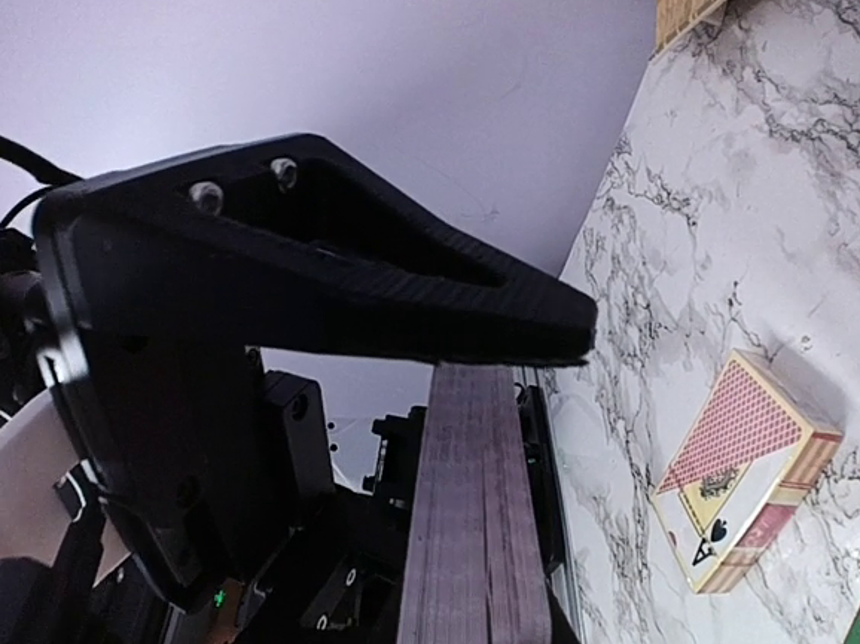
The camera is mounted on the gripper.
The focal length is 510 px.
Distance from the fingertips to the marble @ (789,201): 22.4 cm.
